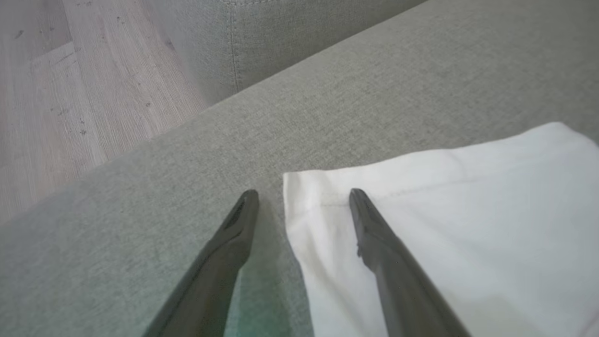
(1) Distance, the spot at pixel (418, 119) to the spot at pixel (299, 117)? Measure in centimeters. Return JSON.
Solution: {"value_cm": 6.5}
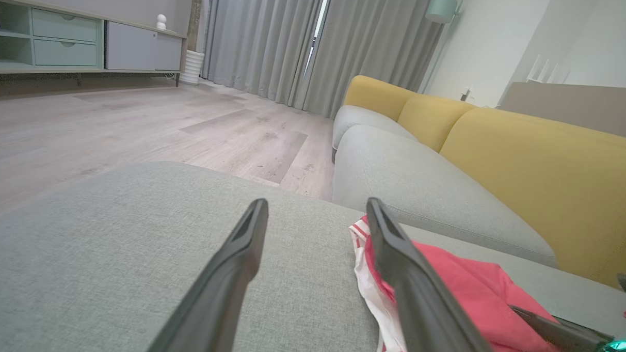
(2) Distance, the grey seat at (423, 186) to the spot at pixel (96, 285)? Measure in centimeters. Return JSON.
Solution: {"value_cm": 70.4}
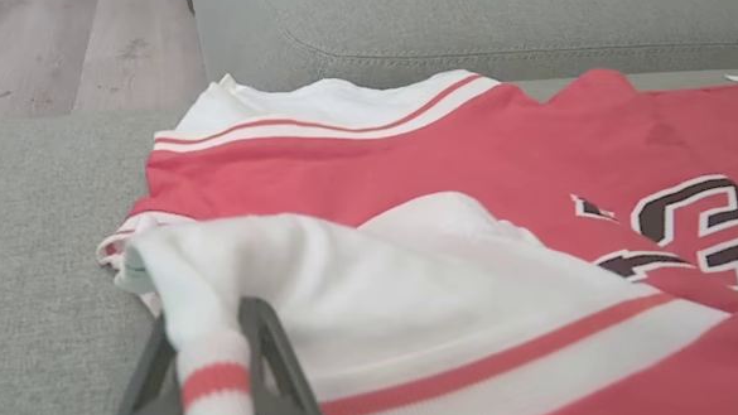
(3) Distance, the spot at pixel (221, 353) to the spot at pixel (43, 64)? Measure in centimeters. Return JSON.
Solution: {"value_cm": 142.1}
